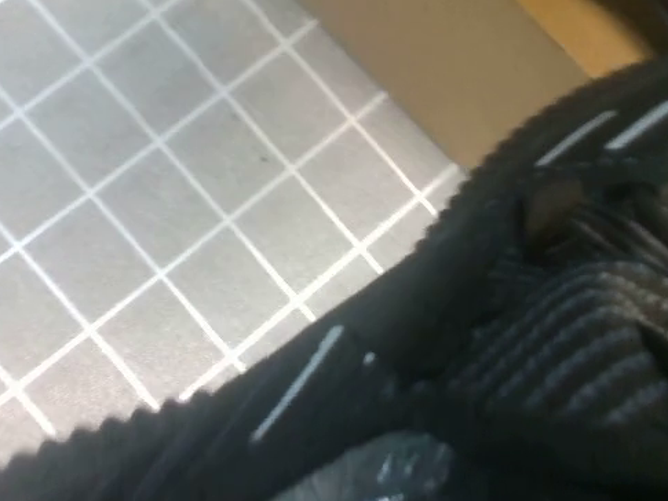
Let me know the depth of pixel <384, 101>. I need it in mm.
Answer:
401 mm
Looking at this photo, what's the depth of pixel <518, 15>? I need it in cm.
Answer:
29.9 cm
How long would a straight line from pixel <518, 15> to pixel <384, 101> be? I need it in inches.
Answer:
4.3 in
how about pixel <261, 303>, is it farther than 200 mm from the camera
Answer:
yes
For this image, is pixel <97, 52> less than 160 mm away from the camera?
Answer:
no
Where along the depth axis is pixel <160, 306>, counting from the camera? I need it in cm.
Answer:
36.2 cm
